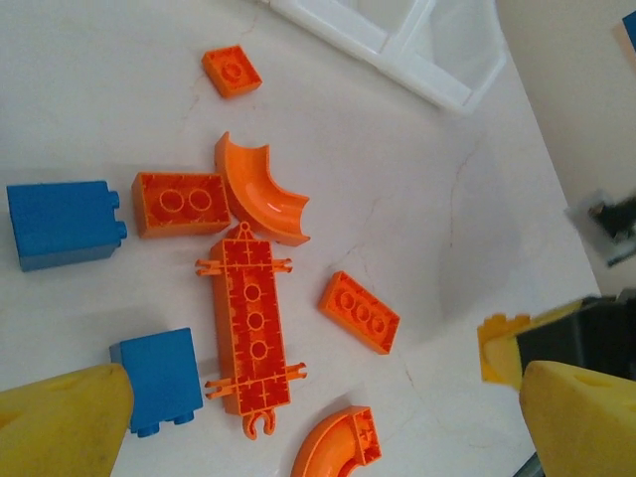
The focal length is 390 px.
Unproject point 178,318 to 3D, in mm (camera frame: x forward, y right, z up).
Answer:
(218, -78, -45)

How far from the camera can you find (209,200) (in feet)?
0.742

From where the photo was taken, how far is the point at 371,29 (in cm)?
33.1

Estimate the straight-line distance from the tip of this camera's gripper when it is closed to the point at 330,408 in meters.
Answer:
0.181

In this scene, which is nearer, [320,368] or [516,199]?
[320,368]

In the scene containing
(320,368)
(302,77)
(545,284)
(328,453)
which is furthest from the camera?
(545,284)

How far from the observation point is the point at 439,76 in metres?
0.380

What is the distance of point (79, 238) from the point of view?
173 mm

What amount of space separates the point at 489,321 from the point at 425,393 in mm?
77

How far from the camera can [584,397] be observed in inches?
2.81

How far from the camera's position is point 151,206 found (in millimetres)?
211

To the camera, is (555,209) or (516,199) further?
(555,209)

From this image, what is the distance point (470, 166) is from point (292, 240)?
0.918ft

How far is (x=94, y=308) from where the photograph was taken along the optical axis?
0.642 ft

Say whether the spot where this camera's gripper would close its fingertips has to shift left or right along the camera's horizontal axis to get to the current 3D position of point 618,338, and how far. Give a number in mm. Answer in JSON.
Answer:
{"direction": "right", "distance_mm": 155}

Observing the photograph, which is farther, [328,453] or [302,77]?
[302,77]

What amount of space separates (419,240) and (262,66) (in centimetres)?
20.1

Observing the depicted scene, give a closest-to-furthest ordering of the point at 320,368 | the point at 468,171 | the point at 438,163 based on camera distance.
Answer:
1. the point at 320,368
2. the point at 438,163
3. the point at 468,171

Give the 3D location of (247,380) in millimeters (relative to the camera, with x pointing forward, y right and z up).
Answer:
(207, -38, -76)

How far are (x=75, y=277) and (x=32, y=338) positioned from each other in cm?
3.2

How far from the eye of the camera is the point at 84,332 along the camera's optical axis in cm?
19.0

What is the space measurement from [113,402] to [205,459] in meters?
0.143

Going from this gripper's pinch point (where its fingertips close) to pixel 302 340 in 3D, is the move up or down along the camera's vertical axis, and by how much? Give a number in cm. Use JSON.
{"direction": "down", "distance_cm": 3.3}

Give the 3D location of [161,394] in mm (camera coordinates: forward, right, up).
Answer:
(175, -71, -70)

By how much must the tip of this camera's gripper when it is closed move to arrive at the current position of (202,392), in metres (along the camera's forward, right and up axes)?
(0.120, -0.065, -0.050)

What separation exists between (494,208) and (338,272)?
26.7cm

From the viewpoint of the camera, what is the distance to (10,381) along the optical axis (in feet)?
0.557
